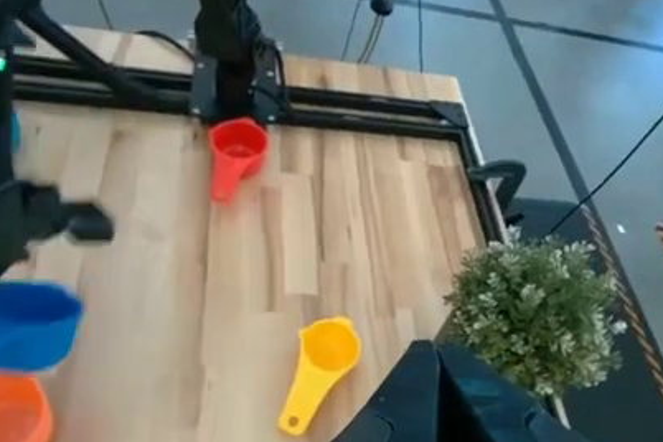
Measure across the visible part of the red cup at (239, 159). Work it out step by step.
Real span ≈ 6.6 cm
Edge pixels: (213, 161), (264, 159)
Span in pixels = √((264 - 213)² + (161 - 159)²) = 51 px
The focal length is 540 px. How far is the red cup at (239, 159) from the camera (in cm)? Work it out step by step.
Depth = focal length · real span / span in pixels = 540 · 6.6 / 51 = 69.9 cm
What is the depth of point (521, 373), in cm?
48.6
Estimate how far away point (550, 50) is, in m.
3.02
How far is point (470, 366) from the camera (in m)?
0.09
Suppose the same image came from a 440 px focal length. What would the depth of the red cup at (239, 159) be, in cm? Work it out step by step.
Depth = focal length · real span / span in pixels = 440 · 6.6 / 51 = 56.9 cm
